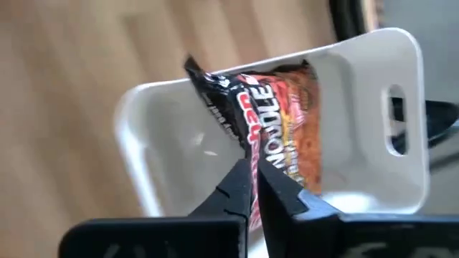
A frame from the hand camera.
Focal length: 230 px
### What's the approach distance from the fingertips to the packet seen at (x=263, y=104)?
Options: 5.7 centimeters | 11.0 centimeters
5.7 centimeters

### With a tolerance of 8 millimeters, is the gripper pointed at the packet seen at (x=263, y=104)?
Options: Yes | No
No

